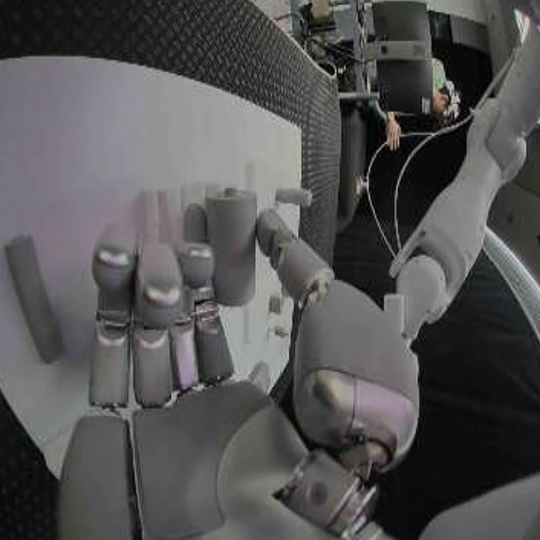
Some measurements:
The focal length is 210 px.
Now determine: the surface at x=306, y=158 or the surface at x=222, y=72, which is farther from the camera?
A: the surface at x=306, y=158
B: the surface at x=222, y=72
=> A: the surface at x=306, y=158
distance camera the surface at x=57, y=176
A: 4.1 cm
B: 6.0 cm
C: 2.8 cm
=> B: 6.0 cm
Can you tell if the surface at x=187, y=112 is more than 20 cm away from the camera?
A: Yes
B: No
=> B: No
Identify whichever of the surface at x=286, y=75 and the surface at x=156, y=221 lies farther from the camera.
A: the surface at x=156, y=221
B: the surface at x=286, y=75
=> B: the surface at x=286, y=75
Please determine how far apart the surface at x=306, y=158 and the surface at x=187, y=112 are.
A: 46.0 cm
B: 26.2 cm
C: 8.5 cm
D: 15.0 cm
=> B: 26.2 cm
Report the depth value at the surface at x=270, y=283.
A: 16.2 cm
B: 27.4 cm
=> B: 27.4 cm
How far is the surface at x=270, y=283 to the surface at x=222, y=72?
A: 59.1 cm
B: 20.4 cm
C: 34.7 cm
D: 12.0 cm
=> B: 20.4 cm
